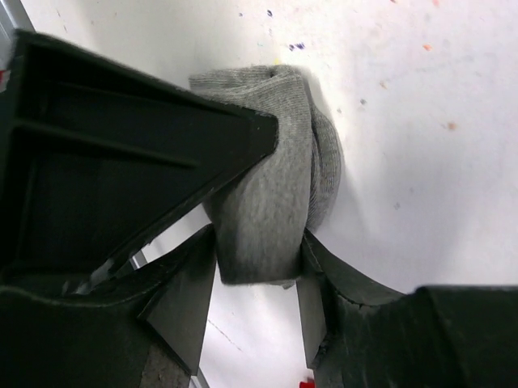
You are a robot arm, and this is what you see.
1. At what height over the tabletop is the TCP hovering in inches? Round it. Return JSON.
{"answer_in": 1}
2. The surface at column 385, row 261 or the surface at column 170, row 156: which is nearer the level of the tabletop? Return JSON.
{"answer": "surface at column 385, row 261"}
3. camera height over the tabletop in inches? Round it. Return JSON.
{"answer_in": 5}
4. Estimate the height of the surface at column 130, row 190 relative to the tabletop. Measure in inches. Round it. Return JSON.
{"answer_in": 3}
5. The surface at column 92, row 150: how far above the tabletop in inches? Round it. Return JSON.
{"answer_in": 3}
